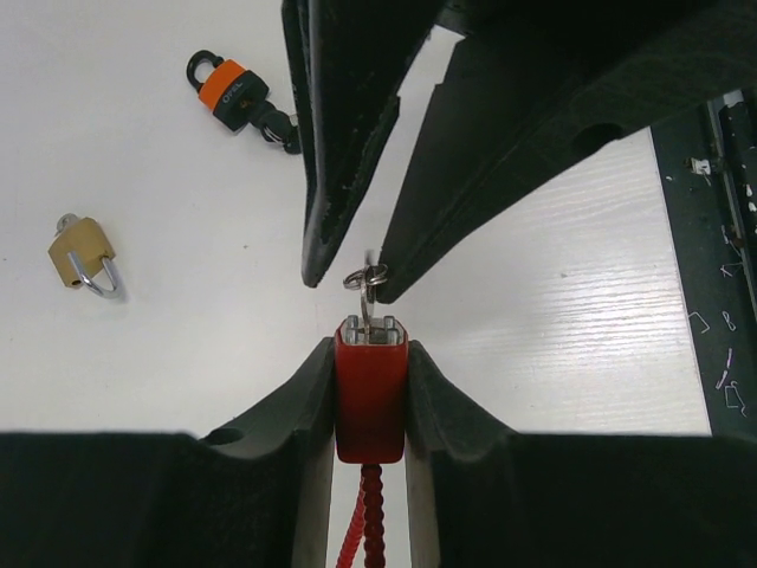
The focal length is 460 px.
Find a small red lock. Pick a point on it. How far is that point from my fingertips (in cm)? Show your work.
Where the fingertips would meet: pixel (369, 347), depth ≈ 14.9 cm
Small red lock: pixel (371, 360), depth ≈ 11.1 cm
Ahead = object depth − fingertip depth = 11.1 − 14.9 = -3.8 cm
Right of the fingertips ≈ 0.2 cm
Down from the fingertips ≈ -0.2 cm
Distance = √(ahead² + right² + down²) = √((-3.8)² + 0.2² + (-0.2)²) = 3.8 cm
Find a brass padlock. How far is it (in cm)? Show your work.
Pixel: (79, 253)
Edges: (57, 272), (110, 246)
Span in the image = √((110 − 57)² + (272 − 246)²) = 59 px
Physical span ≈ 4.9 cm
Distance = focal length × physical span ÷ span in the image = 460 × 4.9 ÷ 59 = 38.2 cm
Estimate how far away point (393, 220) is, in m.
0.13
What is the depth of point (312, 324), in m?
0.34
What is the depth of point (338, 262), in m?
0.34
